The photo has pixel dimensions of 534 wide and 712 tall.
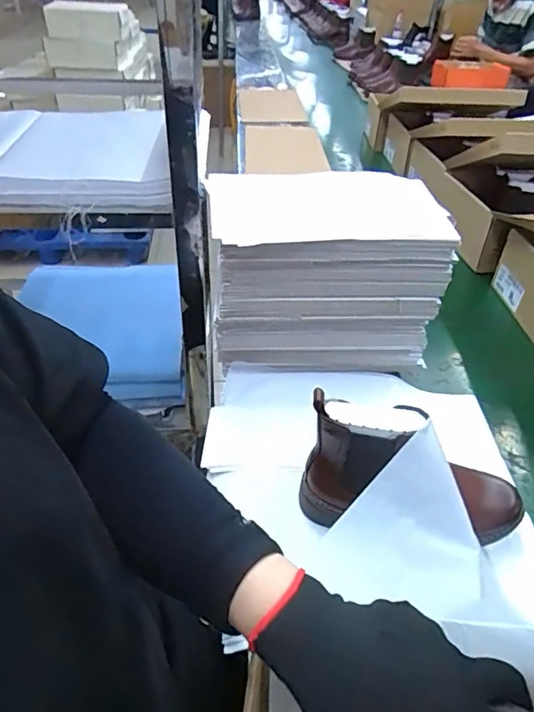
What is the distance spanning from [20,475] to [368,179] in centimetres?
66.8

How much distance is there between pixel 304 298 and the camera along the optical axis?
0.67 meters

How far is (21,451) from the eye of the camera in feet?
0.80

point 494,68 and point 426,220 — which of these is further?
point 494,68

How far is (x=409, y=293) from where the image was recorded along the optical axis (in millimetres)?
664

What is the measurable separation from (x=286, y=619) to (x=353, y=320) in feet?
1.54

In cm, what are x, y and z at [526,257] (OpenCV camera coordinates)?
(53.7, -20.5, 103.4)

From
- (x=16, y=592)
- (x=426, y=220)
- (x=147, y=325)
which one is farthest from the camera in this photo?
(x=147, y=325)

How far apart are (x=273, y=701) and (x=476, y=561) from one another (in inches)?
7.57

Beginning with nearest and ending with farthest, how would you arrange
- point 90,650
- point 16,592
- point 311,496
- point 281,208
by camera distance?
1. point 16,592
2. point 90,650
3. point 311,496
4. point 281,208

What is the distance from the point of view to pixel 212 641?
0.48 meters

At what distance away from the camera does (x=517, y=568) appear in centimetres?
54.2

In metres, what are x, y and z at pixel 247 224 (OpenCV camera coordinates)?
(-0.031, -0.209, 0.795)

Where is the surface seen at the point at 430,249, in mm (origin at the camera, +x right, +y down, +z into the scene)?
(205, -134, 626)

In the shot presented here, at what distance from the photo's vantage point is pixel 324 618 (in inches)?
11.01

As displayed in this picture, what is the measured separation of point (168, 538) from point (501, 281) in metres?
0.93

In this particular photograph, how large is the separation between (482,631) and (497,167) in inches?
41.18

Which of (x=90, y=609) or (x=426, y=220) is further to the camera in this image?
(x=426, y=220)

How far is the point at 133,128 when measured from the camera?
3.045ft

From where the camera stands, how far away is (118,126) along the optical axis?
3.074 ft

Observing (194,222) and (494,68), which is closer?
(194,222)

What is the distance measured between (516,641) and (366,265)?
0.43m

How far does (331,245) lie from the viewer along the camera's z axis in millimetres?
619
